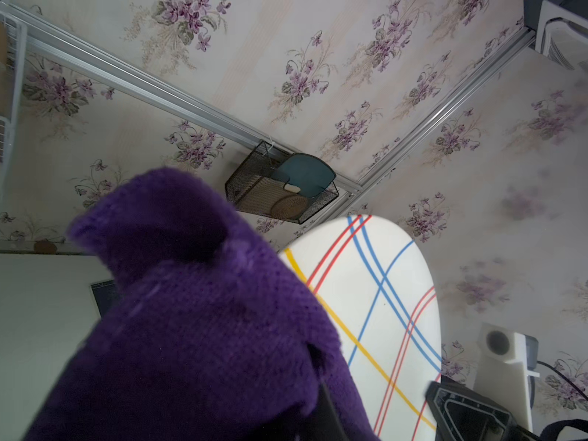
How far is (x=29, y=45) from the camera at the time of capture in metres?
0.284

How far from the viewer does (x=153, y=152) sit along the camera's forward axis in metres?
0.470

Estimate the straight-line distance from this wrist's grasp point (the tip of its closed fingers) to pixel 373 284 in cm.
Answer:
7.4

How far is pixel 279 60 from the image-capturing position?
440mm

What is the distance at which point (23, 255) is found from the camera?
1.474 ft

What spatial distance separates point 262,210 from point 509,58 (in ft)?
2.478

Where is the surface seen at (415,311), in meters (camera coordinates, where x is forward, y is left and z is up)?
(0.198, -0.095, -0.067)

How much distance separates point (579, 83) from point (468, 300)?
546 millimetres

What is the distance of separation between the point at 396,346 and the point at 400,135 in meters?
0.723

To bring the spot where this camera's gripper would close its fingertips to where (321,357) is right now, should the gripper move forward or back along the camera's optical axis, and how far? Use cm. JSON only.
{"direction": "back", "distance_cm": 2.6}

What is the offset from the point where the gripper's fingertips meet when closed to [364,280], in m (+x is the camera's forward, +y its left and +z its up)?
(0.051, -0.042, 0.017)

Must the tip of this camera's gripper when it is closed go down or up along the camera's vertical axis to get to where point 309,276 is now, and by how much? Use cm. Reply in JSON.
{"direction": "up", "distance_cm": 2.4}

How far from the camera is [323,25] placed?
428 millimetres

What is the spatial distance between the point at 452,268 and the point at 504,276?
0.112 metres

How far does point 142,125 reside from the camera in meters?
0.426

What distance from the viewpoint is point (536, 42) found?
24.64 inches

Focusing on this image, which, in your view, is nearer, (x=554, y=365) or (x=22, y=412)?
(x=22, y=412)

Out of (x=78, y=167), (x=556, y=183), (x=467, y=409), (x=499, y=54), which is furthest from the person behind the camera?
(x=499, y=54)

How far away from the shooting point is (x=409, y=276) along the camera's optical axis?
18.4cm

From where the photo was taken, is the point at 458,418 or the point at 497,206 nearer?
the point at 458,418

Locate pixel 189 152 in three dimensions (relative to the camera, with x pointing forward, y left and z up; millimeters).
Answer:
(506, 216, 132)

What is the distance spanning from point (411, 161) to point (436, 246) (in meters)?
0.263

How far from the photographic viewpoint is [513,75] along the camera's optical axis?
0.661 metres

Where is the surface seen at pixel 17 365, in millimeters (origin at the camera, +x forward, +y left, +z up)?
(368, 419, -206)

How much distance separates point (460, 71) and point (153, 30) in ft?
2.430

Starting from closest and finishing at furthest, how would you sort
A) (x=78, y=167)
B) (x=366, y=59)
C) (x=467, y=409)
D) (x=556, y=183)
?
(x=467, y=409), (x=78, y=167), (x=366, y=59), (x=556, y=183)
